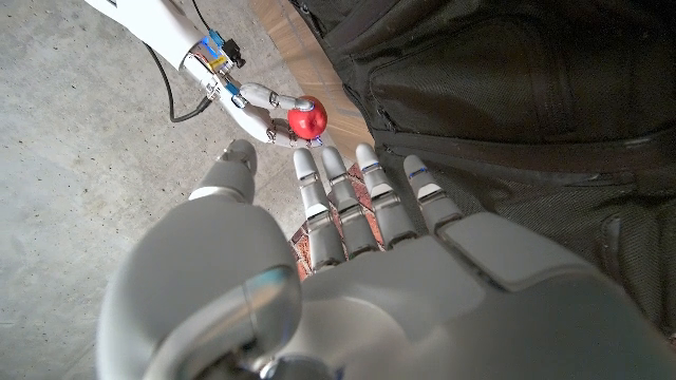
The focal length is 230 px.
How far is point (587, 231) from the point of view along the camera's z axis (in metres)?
0.16

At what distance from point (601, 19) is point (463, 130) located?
0.09 m

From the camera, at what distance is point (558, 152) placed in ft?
0.47

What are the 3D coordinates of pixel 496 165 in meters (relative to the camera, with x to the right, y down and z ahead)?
(0.129, -0.022, 0.185)

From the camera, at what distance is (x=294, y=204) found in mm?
1038

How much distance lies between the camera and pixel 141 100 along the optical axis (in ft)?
2.35

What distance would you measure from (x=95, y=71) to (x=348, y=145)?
77.2 centimetres

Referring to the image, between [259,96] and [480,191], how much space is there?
0.36 meters

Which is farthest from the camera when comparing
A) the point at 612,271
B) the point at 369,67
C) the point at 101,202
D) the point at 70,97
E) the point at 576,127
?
the point at 101,202

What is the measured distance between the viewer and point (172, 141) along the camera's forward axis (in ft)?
2.57

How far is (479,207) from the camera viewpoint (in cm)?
24.7

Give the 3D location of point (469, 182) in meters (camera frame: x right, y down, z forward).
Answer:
(0.144, -0.014, 0.248)

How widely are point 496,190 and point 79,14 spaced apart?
0.99 meters

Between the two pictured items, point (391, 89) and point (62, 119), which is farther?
point (62, 119)

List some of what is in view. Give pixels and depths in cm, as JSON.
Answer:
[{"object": "ball", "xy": [307, 119], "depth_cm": 43.4}]

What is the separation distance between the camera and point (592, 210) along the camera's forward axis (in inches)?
6.04

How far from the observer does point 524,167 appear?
166 mm
